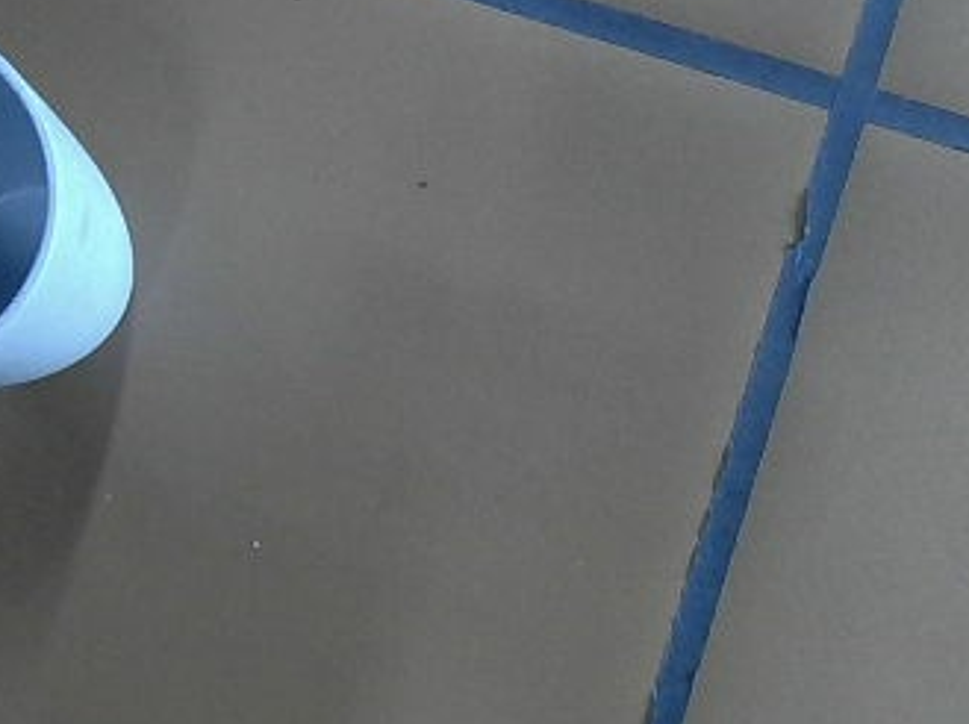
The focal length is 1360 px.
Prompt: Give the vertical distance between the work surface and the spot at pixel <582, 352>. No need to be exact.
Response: Its height is 0 in.

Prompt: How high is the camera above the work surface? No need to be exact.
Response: It's 15 in up.

